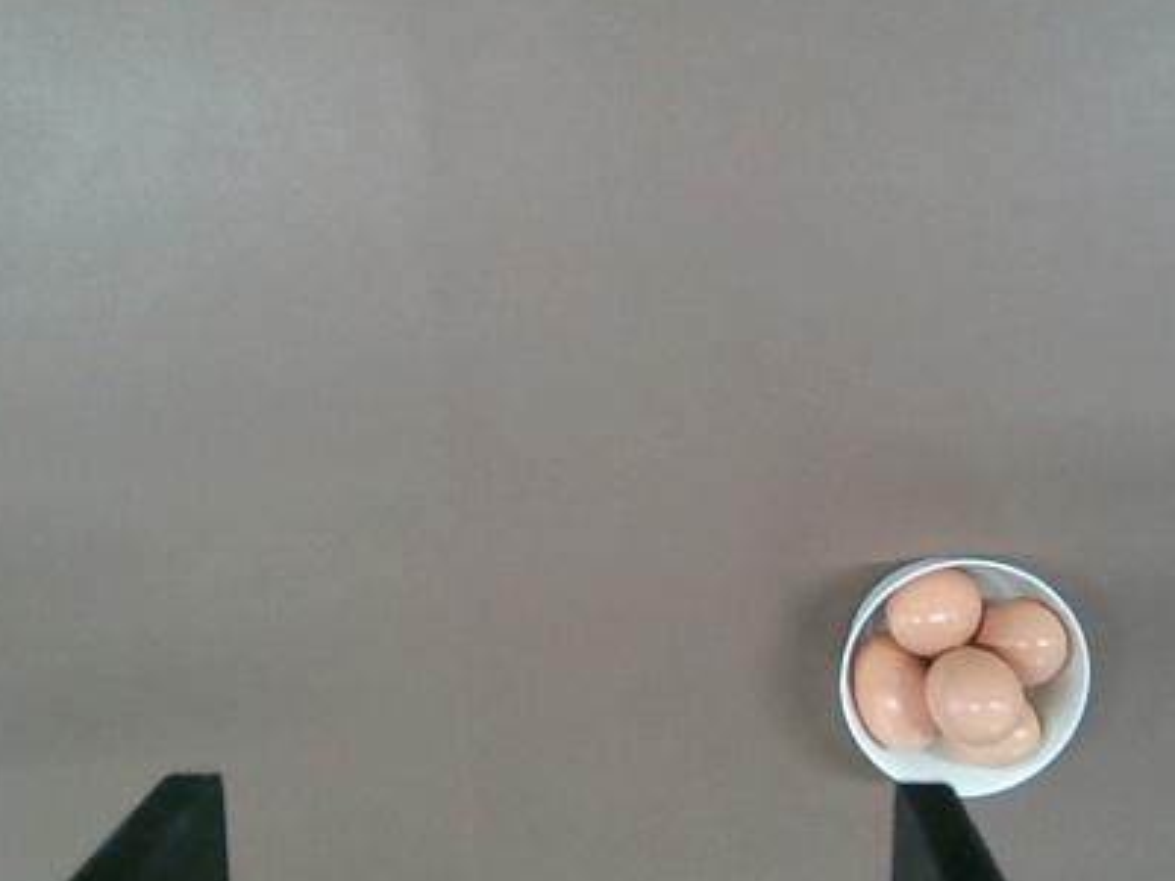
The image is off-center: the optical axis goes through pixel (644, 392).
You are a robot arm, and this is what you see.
Operator: From the gripper camera's point of view, where exactly is the egg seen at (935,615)? Please answer with x, y, z in inches using the axes x right, y down, z forward.
Robot: (5.3, 4.1, 20.9)
